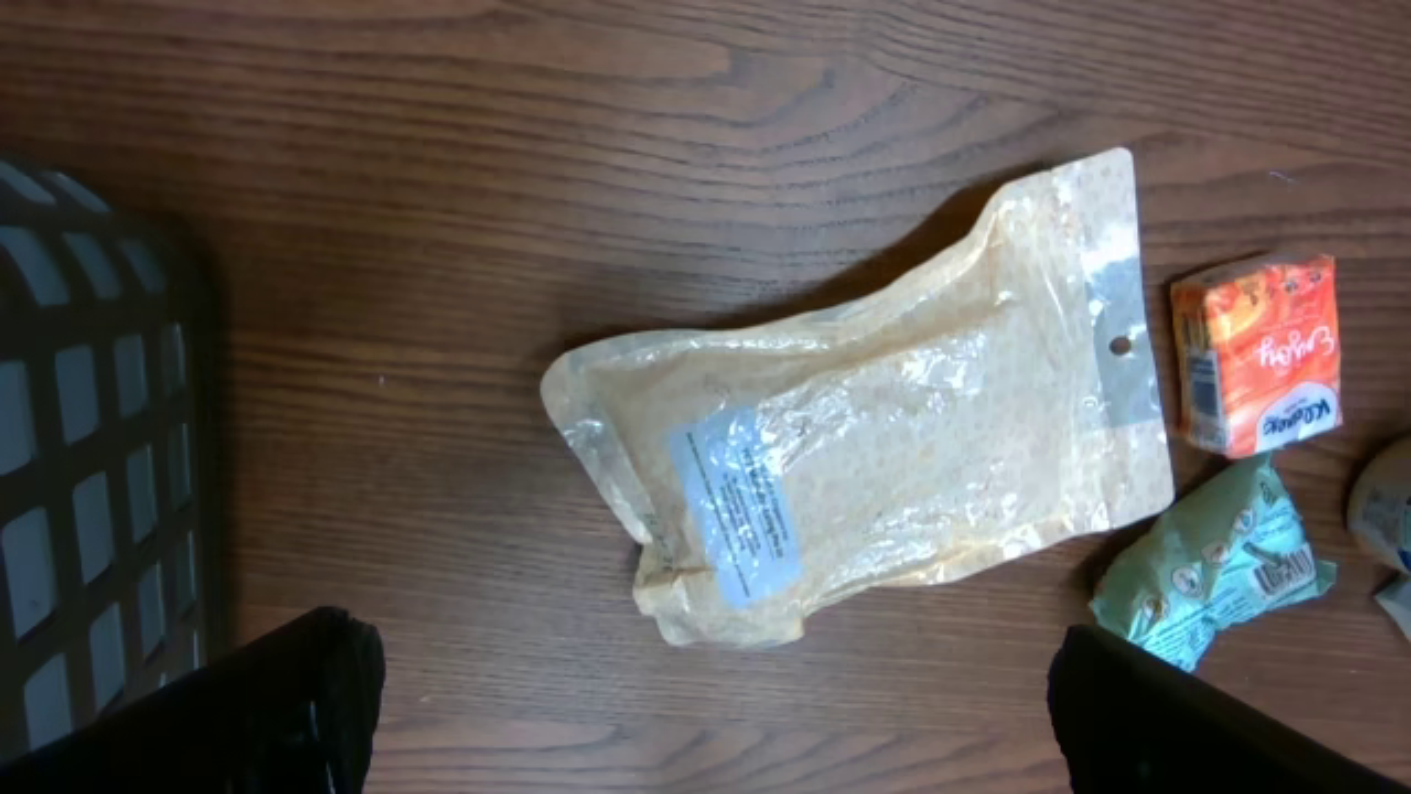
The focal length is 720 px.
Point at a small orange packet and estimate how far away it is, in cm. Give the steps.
Pixel: (1257, 307)
Edge pixels: (1252, 260), (1264, 452)
Apparent size = √((1264 − 1252)² + (452 − 260)²) = 192 px
True size ≈ 7.8 cm
Distance from the camera = focal length × true size / apparent size = 720 × 7.8 / 192 = 29.2 cm
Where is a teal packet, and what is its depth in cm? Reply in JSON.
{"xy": [1222, 565], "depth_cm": 29.4}
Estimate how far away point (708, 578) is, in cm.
26.6
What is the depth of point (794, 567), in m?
0.271
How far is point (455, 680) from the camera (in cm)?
30.6
